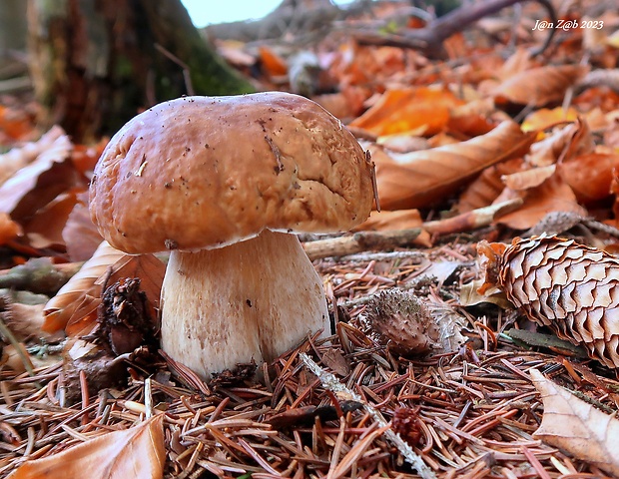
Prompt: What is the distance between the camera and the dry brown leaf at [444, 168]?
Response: Roughly 0.282 m from the viewpoint.

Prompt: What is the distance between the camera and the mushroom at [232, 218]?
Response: Roughly 0.158 m from the viewpoint.

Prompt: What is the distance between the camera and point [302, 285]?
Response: Roughly 0.188 m from the viewpoint.

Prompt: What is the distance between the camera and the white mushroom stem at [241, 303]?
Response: Roughly 0.180 m from the viewpoint.

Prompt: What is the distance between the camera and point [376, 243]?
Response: Roughly 0.260 m from the viewpoint.

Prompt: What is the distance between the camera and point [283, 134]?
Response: Roughly 0.164 m from the viewpoint.

